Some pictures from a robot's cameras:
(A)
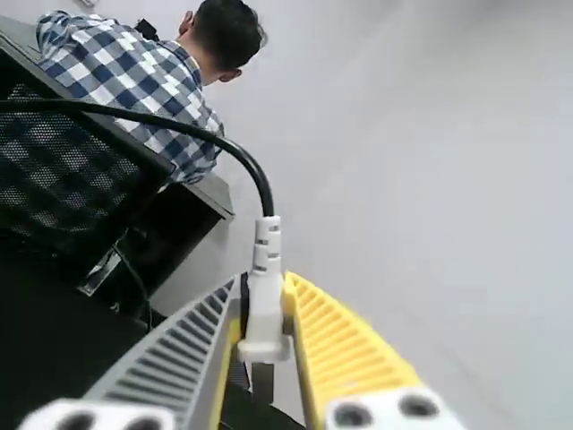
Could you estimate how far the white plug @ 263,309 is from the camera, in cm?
11.7 centimetres
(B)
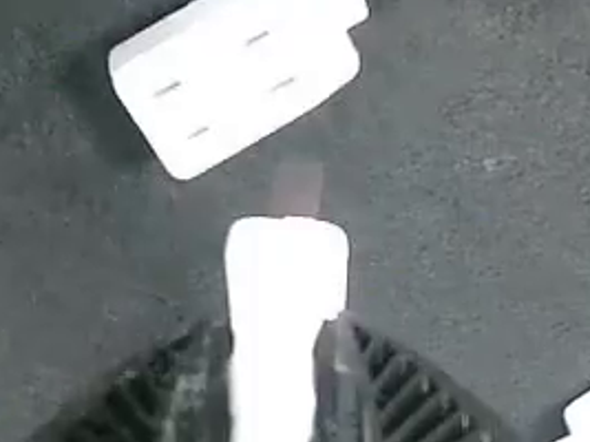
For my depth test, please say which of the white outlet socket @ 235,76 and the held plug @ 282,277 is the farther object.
the white outlet socket
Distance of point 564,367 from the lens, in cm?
30.1 centimetres
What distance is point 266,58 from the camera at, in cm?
21.8 centimetres
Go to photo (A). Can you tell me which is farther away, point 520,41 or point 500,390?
point 520,41
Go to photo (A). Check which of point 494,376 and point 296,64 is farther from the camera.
point 296,64
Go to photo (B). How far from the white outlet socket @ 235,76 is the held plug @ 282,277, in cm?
9.2 centimetres
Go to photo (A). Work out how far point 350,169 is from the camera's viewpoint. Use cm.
122.5 centimetres
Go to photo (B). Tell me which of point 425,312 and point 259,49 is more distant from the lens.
point 425,312
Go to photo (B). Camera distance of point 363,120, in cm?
24.9 centimetres
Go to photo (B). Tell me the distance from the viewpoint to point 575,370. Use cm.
30.3 centimetres
